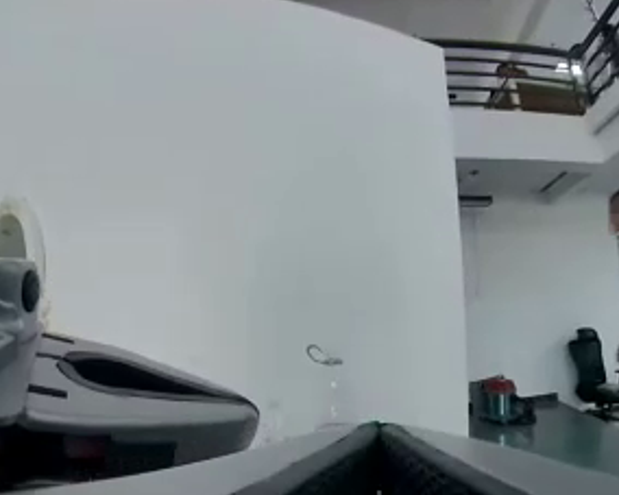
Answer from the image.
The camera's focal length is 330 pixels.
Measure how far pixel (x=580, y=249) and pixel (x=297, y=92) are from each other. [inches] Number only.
156.3
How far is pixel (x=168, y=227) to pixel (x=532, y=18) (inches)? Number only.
201.6
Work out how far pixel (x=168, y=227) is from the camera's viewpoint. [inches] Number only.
30.2
